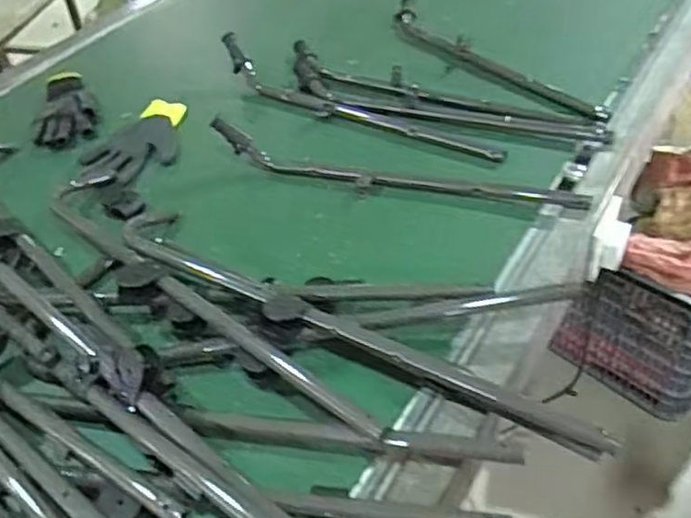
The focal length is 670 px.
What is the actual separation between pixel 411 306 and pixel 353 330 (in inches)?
2.66

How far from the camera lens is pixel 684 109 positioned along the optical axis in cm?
162.9

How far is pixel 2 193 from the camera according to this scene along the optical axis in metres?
1.013

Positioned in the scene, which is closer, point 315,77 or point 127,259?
point 127,259

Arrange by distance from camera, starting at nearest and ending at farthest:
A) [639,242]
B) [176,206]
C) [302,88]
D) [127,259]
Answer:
[127,259]
[176,206]
[302,88]
[639,242]

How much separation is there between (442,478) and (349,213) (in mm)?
415

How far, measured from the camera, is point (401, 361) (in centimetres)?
67.5

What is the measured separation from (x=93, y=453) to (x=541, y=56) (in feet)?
3.303

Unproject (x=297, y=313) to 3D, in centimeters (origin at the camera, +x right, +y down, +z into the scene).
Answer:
(-5.1, 5.7, 70.3)

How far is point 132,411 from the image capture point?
65.3 cm

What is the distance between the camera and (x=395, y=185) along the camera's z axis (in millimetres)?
937

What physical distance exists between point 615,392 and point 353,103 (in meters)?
1.026

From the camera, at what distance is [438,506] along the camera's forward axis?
59.8cm

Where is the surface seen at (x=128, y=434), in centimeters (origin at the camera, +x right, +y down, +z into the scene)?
(-21.3, 17.2, 65.1)

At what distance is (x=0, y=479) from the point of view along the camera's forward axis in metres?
0.632

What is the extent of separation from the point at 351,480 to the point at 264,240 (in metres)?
0.386

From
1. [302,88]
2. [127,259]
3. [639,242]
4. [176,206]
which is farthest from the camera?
[639,242]

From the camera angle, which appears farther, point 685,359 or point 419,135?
point 685,359

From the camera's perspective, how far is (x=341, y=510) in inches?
23.70

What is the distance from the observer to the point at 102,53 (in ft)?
4.424

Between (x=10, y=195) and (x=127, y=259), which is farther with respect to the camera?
(x=10, y=195)

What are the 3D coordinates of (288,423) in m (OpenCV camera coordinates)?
(-0.059, 0.171, 0.693)

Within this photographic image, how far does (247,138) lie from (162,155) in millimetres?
161
